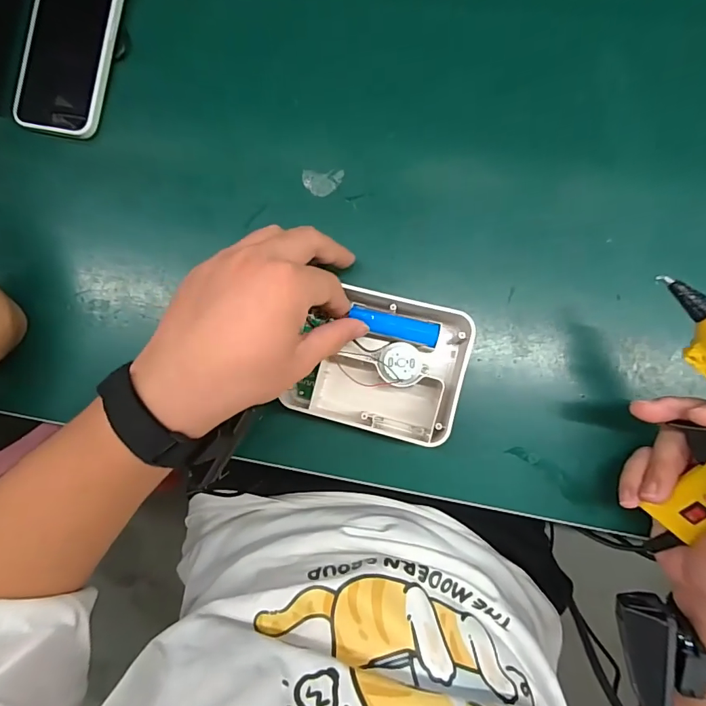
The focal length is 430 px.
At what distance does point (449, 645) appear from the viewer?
33.1 centimetres

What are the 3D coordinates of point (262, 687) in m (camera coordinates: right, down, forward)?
(-0.054, 0.197, 0.253)

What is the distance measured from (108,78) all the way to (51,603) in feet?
1.38

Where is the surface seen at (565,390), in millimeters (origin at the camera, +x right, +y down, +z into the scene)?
(164, 29, 347)

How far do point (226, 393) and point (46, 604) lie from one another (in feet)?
0.63

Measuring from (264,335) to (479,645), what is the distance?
0.972ft

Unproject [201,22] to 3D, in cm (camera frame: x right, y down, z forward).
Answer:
(-13.8, -30.0, 38.8)

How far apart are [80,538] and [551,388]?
351 mm

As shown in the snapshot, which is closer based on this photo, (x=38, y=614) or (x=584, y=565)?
(x=38, y=614)

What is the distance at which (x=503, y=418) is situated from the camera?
0.35 m

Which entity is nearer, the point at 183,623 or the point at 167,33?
the point at 183,623

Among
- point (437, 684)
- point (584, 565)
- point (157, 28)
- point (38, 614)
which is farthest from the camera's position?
point (584, 565)

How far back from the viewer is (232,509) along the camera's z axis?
0.47 meters

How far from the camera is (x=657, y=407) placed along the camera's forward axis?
282mm

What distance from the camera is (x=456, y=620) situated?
34.6 centimetres

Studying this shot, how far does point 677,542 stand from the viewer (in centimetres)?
30.1

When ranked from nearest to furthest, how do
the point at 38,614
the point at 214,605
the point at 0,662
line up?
1. the point at 0,662
2. the point at 38,614
3. the point at 214,605

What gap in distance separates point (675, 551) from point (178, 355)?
34.7 centimetres

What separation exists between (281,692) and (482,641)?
173mm

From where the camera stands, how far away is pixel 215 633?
300 millimetres

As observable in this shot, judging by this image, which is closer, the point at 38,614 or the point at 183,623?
the point at 38,614

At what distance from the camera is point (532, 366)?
347 mm

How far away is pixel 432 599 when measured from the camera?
352 mm
